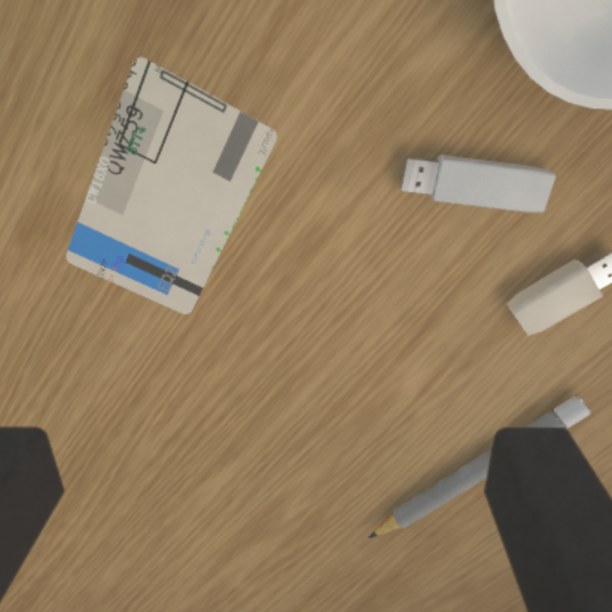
- Give me the depth of the pen at (472, 472).
- Somewhere near 24.6 centimetres.
- Give me the depth of the spot at pixel (298, 37).
- Somewhere near 16.6 centimetres.
- Give me the depth of the plug at (478, 182).
- Somewhere near 17.9 centimetres.
- Give me the depth of the card at (167, 188).
- Somewhere near 19.0 centimetres.
- Give me the depth of the USB stick at (565, 291).
- Somewhere near 19.7 centimetres.
- Give me the depth of the spot at pixel (87, 539).
- Somewhere near 28.5 centimetres.
- Is the spot at pixel (429, 530) more in the foreground than the spot at pixel (247, 253)? Yes or no?
- no
- the depth at the spot at pixel (306, 337)?
- The camera is 22.1 centimetres from the spot at pixel (306, 337).
